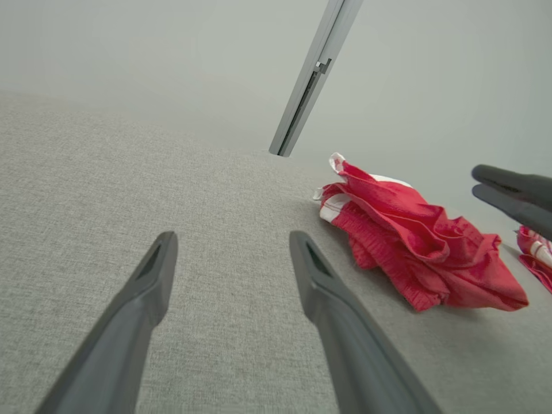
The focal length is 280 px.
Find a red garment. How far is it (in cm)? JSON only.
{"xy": [437, 257], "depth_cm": 20.7}
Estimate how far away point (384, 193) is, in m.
0.248
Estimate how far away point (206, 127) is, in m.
0.764
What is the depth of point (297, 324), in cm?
19.8
